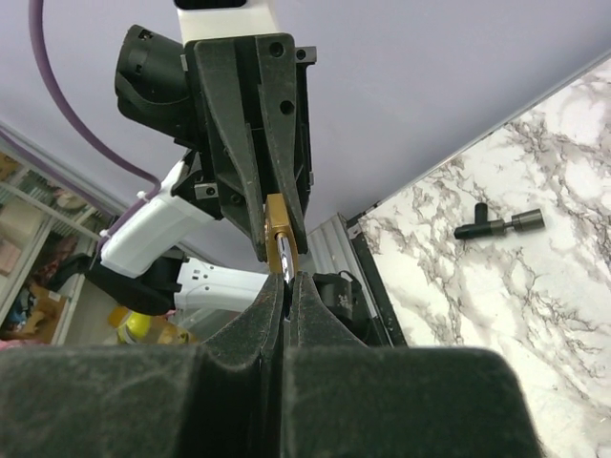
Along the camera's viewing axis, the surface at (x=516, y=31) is 644 mm out.
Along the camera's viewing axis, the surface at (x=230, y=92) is 201 mm out.
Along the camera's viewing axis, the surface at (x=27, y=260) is 2106 mm out.
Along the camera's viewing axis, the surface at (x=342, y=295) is 566 mm out.
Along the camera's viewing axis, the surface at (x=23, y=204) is 2313 mm out.
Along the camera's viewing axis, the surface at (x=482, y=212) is 615 mm out.
